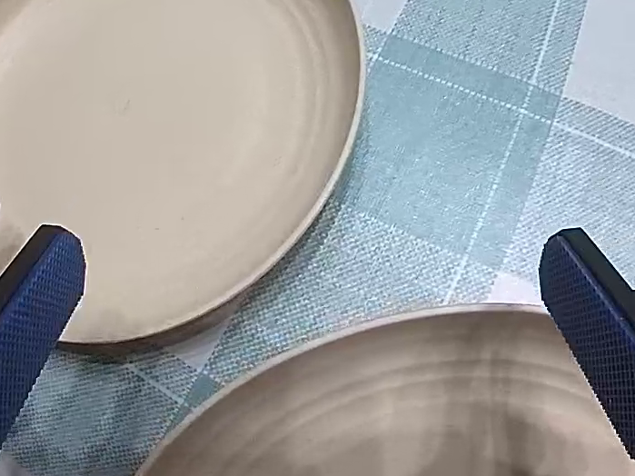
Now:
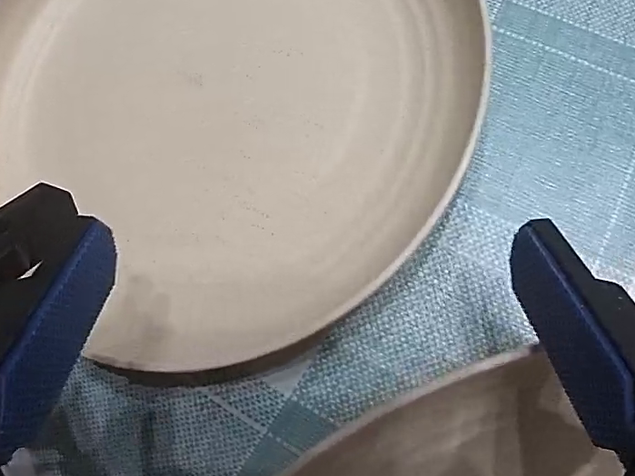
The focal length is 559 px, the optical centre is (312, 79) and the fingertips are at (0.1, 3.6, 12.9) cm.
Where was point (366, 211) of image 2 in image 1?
[263, 214]
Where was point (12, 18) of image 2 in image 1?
out of view
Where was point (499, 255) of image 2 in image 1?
[377, 252]
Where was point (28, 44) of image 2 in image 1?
out of view
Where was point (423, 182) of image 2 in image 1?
[308, 189]
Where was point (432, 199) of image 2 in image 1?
[311, 203]
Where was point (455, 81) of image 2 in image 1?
[339, 106]
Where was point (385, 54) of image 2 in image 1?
[283, 83]
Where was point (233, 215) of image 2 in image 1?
[152, 218]
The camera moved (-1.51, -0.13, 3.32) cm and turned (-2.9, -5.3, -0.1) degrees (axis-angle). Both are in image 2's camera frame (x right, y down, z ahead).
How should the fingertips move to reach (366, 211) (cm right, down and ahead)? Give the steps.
Same point in image 1: (263, 214)
Lens distortion: small
Corrected for the turn = (263, 214) rotated by (2.9, 5.3, 0.1) degrees = (315, 184)
Disparity in x = 315 - 366 = -51 px
Pixels from centre = 315 - 312 = 3 px
Depth = (focal length × move right - pixels from centre × move ahead) / disparity = (559 × (-1.51) - 3 × 3.32) / (-51) = (-844.09 - 9.96) / (-51) = -854.05 / (-51) = 16.7 cm
Right of the camera = (x - centre x) × depth / focal length = (366 - 312) × 16.7 / 559 = 1.6 cm
Down from the camera = (y - centre y) × depth / focal length = (211 - 79) × 16.7 / 559 = 3.9 cm
Offset = (right, down, depth) - fingertips = (1.6, 3.9, 16.7) - (0.1, 3.6, 12.9) = (1.5, 0.3, 3.8) cm
If I closed now, would that point be between the fingertips? no
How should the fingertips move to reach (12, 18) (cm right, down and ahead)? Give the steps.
Same point in image 1: out of view, so can't triangulate
Estimated depth ≈ 21.2 cm
Right of the camera ≈ -12.8 cm
Down from the camera ≈ -2.6 cm
Offset = (right, down, depth) - fingertips = (-12.8, -2.6, 21.2) - (0.1, 3.6, 12.9) = (-12.9, -6.2, 8.3) cm
If I closed now, would that point be between the fingertips? no
